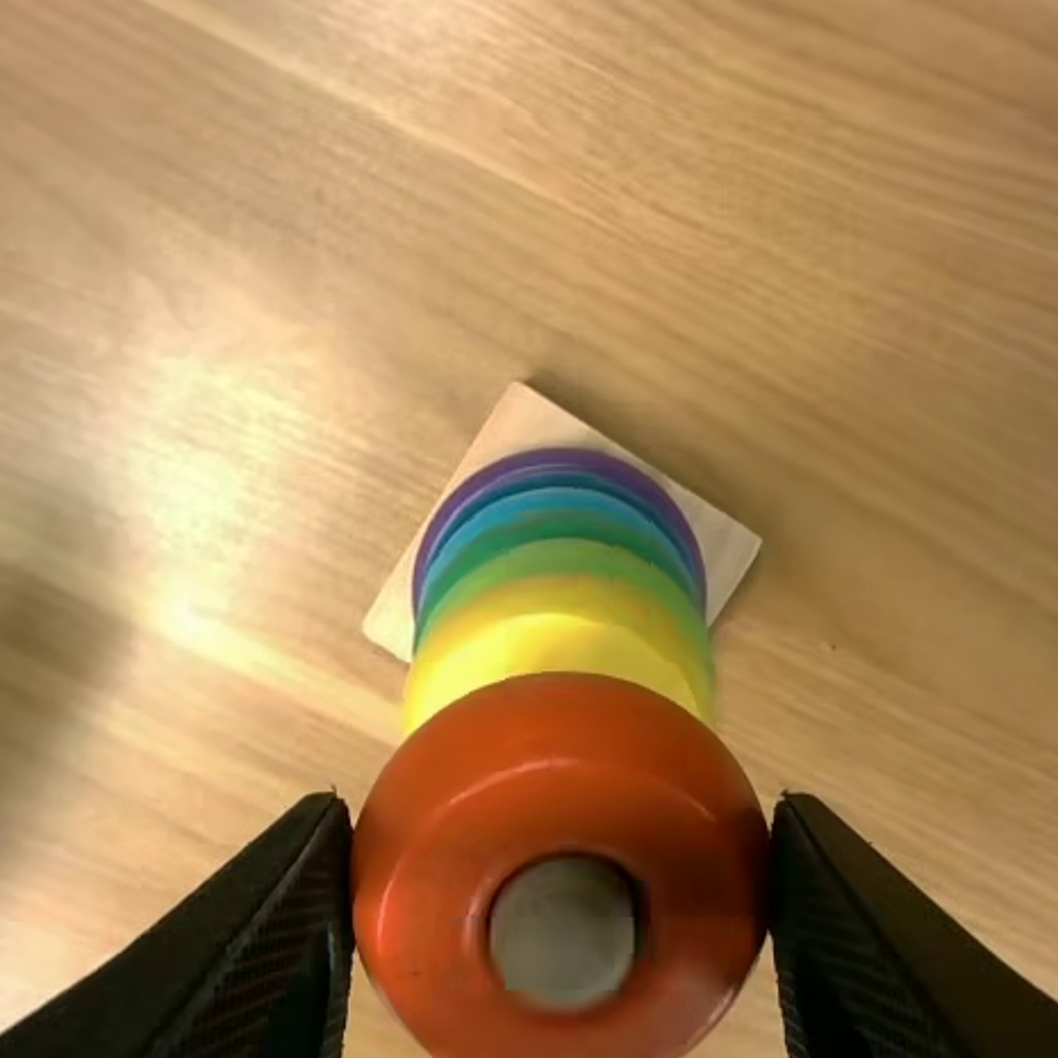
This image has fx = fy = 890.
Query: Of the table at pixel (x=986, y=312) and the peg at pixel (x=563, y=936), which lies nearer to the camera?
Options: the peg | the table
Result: the peg
